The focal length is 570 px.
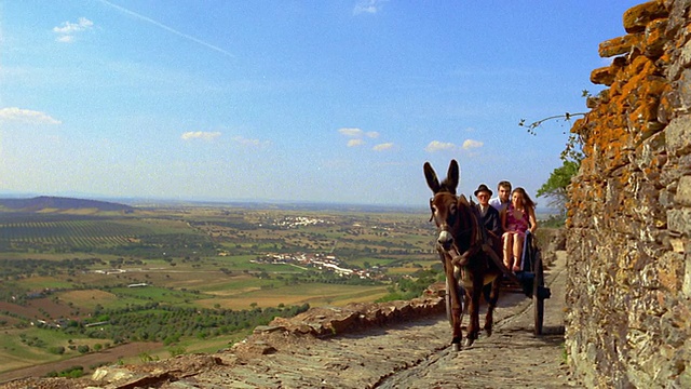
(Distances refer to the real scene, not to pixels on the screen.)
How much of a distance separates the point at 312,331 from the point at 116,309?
45061mm

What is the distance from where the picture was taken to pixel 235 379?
23.4 feet

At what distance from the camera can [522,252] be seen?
9094 millimetres

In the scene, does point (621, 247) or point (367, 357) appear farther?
point (367, 357)

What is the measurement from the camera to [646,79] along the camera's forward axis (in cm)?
397

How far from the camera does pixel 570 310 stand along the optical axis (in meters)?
7.51

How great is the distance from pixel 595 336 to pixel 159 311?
4747cm

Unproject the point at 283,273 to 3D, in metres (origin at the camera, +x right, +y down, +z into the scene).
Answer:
(-8.62, 11.02, 78.62)

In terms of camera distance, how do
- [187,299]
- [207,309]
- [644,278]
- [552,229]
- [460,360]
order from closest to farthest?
[644,278]
[460,360]
[552,229]
[207,309]
[187,299]

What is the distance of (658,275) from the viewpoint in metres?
3.77

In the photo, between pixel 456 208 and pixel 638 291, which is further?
pixel 456 208

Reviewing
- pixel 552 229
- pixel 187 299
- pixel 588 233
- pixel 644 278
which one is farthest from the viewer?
pixel 187 299

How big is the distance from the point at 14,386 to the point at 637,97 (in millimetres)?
7421

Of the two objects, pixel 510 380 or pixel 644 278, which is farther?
pixel 510 380

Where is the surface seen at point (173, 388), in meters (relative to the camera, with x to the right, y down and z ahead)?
(-2.00, 2.25, 6.57)

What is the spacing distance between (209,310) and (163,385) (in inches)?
1609

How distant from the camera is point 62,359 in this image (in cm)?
2772

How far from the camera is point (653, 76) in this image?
3916 millimetres

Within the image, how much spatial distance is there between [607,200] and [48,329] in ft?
142

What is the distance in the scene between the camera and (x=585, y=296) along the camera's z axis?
6.35 meters

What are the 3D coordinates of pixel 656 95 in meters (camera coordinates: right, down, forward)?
(2.12, -0.67, 3.86)

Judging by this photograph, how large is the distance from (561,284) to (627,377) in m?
13.5

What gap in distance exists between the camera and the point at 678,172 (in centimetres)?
340
